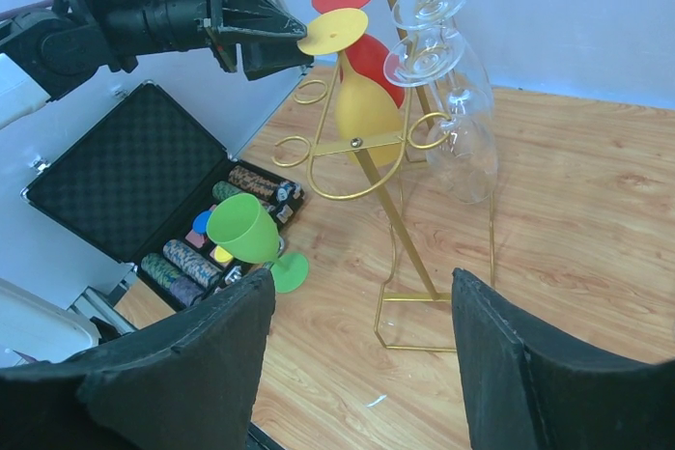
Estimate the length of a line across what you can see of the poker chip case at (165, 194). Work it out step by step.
Physical size: about 29.7 cm
Edges: (118, 259), (210, 134)
Size in the image = sqrt((210 - 118)^2 + (259 - 134)^2) = 155 px
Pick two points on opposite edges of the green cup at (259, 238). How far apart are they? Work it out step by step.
Physical size: about 18.3 cm
Edges: (217, 206), (306, 275)
Size in the image = sqrt((306 - 217)^2 + (275 - 206)^2) = 113 px
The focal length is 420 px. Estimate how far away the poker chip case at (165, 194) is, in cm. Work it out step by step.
Distance = focal length * physical size / size in the image = 420 * 29.7 / 155 = 80.5 cm
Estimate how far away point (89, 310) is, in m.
0.803
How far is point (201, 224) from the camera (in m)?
0.797
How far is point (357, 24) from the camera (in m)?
0.408
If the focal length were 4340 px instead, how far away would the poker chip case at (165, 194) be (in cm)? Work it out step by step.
Distance = focal length * physical size / size in the image = 4340 * 29.7 / 155 = 831.6 cm
